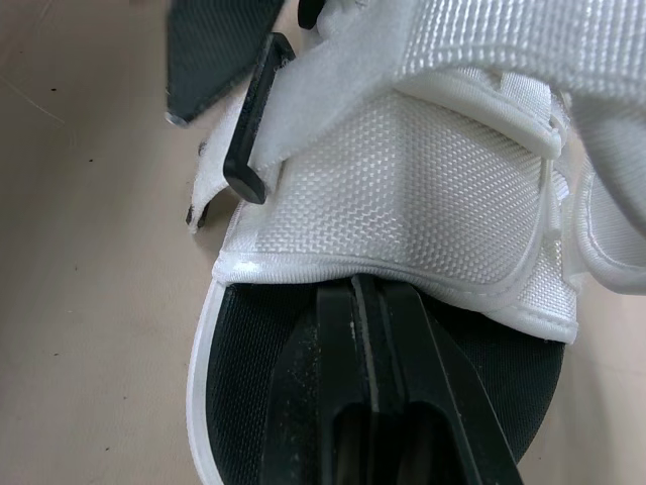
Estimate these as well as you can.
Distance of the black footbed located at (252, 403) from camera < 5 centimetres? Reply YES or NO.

NO.

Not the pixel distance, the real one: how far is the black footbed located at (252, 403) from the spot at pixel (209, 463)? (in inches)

About 0.6 inches.

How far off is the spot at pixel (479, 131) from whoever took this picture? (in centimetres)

About 9.0 centimetres.

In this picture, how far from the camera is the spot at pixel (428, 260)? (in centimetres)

About 7.9 centimetres.

